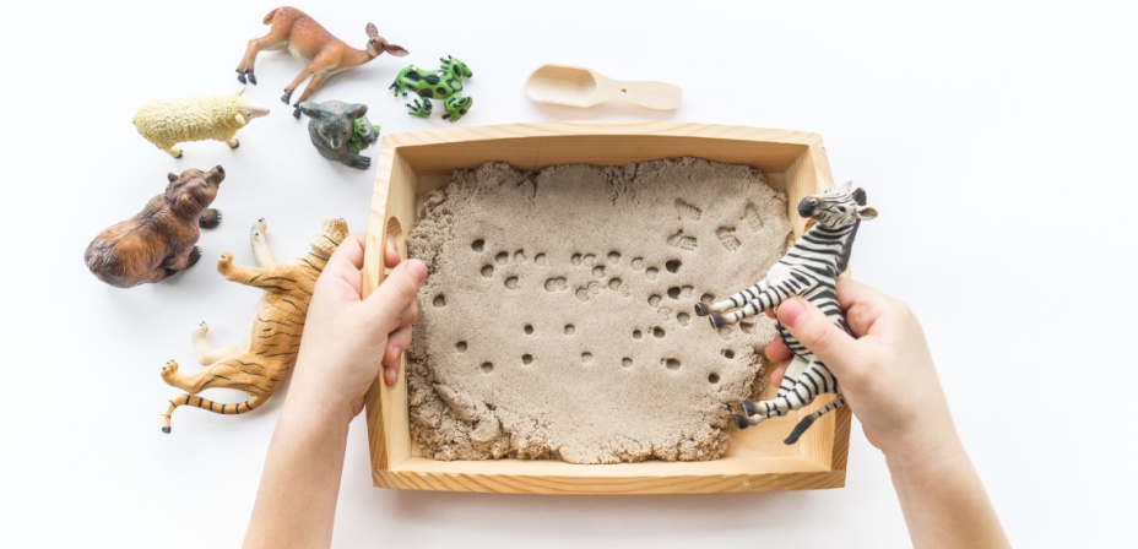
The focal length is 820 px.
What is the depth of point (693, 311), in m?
0.48
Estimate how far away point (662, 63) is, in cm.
54.4
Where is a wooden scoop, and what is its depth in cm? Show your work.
Location: (596, 88)
Edge pixels: (526, 82), (682, 97)
Span in the image = √((682 − 526)² + (97 − 82)²) = 157 px
True span ≈ 10.2 cm
Distance from the camera = focal length × true span ÷ span in the image = 820 × 10.2 ÷ 157 = 53.3 cm
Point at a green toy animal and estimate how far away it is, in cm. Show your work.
Location: (435, 88)
Edge pixels: (389, 86), (473, 101)
Span in the image = √((473 − 389)² + (101 − 86)²) = 85 px
True span ≈ 5.4 cm
Distance from the camera = focal length × true span ÷ span in the image = 820 × 5.4 ÷ 85 = 52.1 cm
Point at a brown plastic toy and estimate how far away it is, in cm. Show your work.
Location: (265, 330)
Edge pixels: (169, 430), (331, 219)
Span in the image = √((331 − 169)² + (430 − 219)²) = 266 px
True span ≈ 15.6 cm
Distance from the camera = focal length × true span ÷ span in the image = 820 × 15.6 ÷ 266 = 48.1 cm
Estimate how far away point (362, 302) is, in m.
0.42
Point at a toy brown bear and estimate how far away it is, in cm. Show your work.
Location: (158, 233)
Edge pixels: (101, 280), (225, 178)
Span in the image = √((225 − 101)² + (280 − 178)²) = 161 px
True span ≈ 9.3 cm
Distance from the camera = focal length × true span ÷ span in the image = 820 × 9.3 ÷ 161 = 47.4 cm
